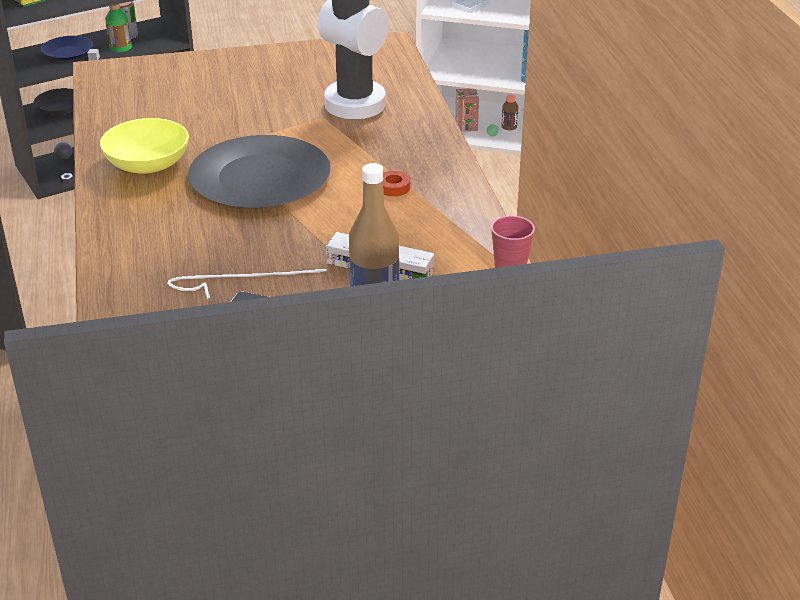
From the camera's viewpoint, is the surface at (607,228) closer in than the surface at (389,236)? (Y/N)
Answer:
N
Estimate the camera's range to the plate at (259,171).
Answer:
2.36m from the camera.
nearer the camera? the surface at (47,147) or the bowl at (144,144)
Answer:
Closer: the bowl at (144,144)
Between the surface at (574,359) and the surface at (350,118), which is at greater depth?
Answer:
the surface at (350,118)
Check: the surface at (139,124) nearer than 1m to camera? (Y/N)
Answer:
N
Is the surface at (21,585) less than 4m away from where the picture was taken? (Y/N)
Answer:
Y
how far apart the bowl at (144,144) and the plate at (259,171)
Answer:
0.25m
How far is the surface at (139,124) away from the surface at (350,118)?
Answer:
Best guess: 0.42m.
